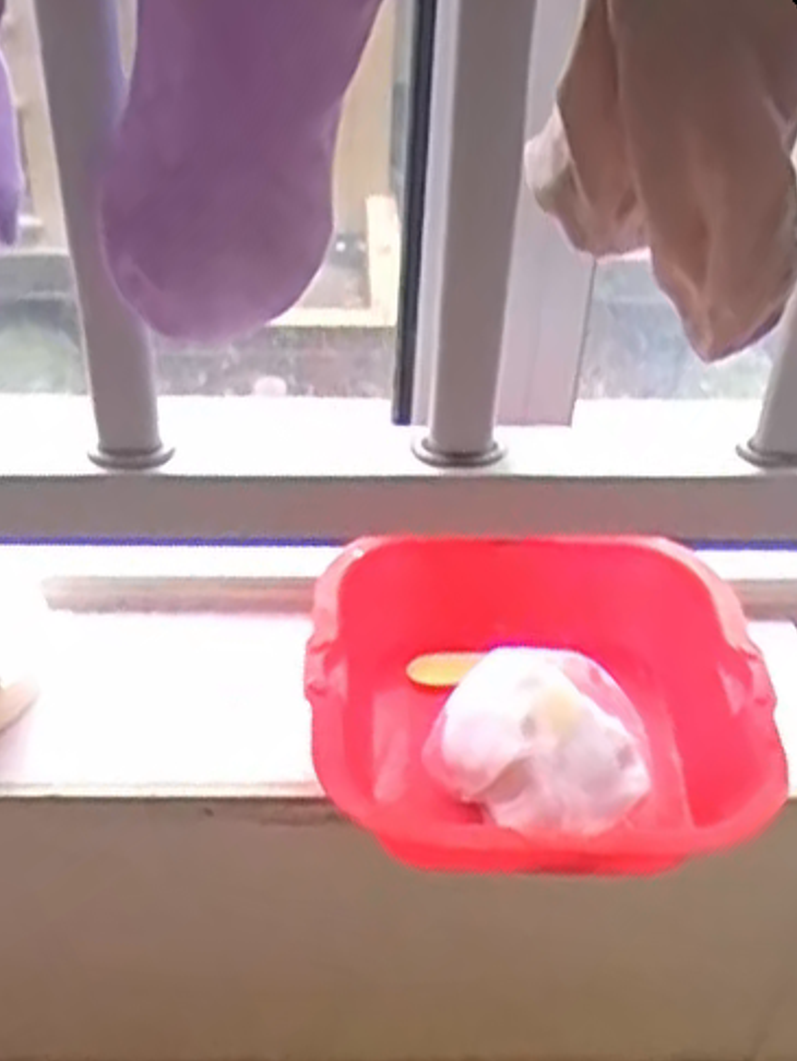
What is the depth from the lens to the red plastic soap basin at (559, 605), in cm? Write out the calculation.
Edges: (304, 698), (775, 698)
Real span across the line of sight ≈ 20.2 cm
Span in pixels = 775 − 304 = 471 px
Focal length ≈ 1330 px
Depth = focal length × real span / span in pixels = 1330 × 20.2 / 471 = 57.0 cm
